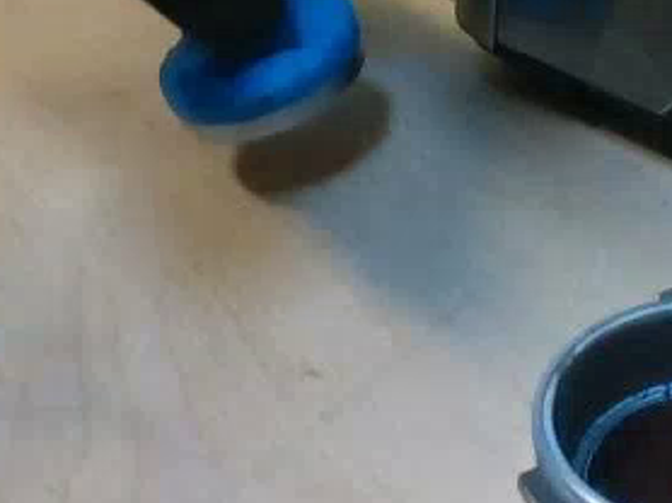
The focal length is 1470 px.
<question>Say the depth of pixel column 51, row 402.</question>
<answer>I'd estimate 33.2 centimeters.</answer>
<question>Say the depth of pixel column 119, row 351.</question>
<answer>I'd estimate 34.0 centimeters.</answer>
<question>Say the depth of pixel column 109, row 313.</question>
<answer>I'd estimate 35.1 centimeters.</answer>
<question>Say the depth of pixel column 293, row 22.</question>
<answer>I'd estimate 35.3 centimeters.</answer>
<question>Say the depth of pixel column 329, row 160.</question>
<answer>I'd estimate 37.7 centimeters.</answer>
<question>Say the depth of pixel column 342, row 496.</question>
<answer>I'd estimate 29.0 centimeters.</answer>
